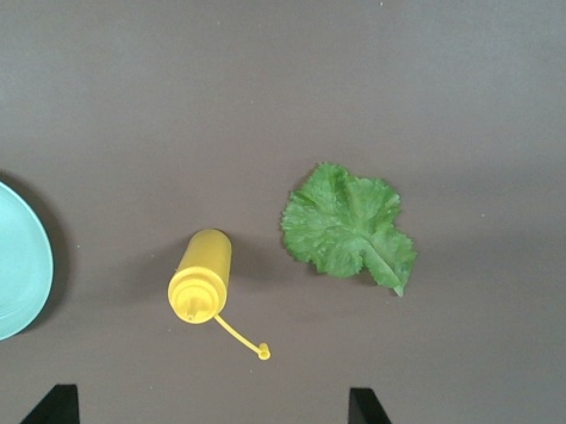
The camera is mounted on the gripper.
need to line up on the lettuce leaf, how much each way
[a] left: 11.0 cm, down: 2.3 cm
[b] right: 11.0 cm, up: 2.3 cm
[c] right: 11.0 cm, down: 2.3 cm
[d] left: 11.0 cm, up: 2.3 cm
[b]
Along the approach axis only, how far from the fingertips to the yellow squeeze bottle?
[a] 11.4 cm
[b] 19.7 cm
[c] 34.2 cm
[d] 59.2 cm
[b]
How far does the yellow squeeze bottle sit to either side of the jaws?
[a] right: 2.5 cm
[b] left: 2.5 cm
[b]
Along the gripper's forward direction, how far do the fingertips have left to the lettuce leaf?
[a] 46.6 cm
[b] 23.6 cm
[c] 33.2 cm
[c]
